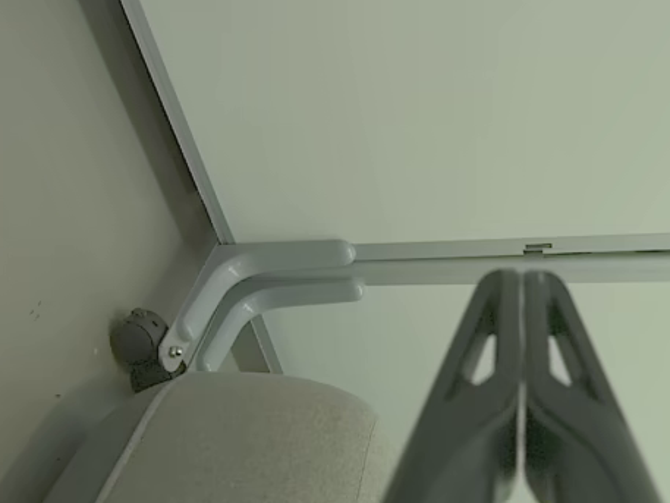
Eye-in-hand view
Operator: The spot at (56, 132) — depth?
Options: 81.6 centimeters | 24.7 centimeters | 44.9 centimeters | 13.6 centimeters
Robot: 81.6 centimeters
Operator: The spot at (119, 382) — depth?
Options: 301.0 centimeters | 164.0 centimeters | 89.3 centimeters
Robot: 89.3 centimeters
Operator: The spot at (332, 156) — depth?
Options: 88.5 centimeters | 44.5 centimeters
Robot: 88.5 centimeters
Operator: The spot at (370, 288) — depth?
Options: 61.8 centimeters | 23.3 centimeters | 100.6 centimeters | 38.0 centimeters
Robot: 100.6 centimeters
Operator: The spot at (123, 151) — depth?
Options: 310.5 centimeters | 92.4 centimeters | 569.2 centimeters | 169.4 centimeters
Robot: 92.4 centimeters
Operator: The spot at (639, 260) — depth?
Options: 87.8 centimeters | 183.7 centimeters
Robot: 87.8 centimeters
